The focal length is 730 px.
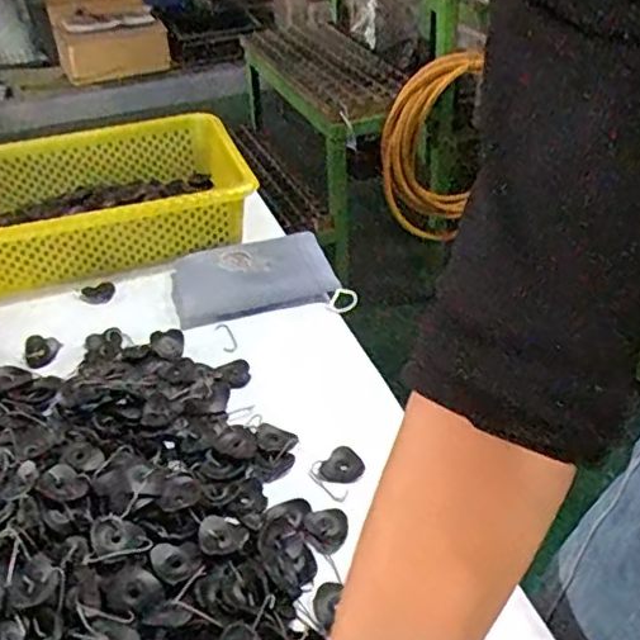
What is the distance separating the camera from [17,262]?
0.798 m

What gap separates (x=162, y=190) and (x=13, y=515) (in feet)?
1.967

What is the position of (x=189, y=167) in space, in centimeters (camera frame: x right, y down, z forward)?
(-18.7, -21.8, 104.7)

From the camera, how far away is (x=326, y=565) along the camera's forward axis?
52.4cm

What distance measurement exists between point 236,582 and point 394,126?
124.3cm

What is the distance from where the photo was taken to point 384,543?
301 mm

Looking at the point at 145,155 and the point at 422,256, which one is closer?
the point at 145,155

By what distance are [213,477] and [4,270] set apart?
0.388 meters

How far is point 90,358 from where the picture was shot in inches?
28.00

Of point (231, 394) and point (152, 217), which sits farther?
point (152, 217)

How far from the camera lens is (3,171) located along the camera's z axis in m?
0.965

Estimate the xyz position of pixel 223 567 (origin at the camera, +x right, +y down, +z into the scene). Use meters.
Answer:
(-0.067, 0.171, 0.494)

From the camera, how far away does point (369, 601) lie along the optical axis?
0.298 metres

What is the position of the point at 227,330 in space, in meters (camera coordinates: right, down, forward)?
(-0.097, 0.011, 0.755)

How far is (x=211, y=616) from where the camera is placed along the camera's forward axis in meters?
0.456

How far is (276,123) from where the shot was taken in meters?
2.222

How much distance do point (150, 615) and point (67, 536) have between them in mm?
87

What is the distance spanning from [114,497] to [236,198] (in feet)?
1.381

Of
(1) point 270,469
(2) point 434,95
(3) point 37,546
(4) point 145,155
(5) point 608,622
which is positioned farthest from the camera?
(2) point 434,95

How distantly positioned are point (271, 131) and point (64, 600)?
6.130ft

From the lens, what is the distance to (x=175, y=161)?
1.042 metres

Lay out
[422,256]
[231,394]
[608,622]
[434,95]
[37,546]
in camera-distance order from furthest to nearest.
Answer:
1. [422,256]
2. [434,95]
3. [231,394]
4. [37,546]
5. [608,622]

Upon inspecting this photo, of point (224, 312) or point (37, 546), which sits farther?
point (224, 312)
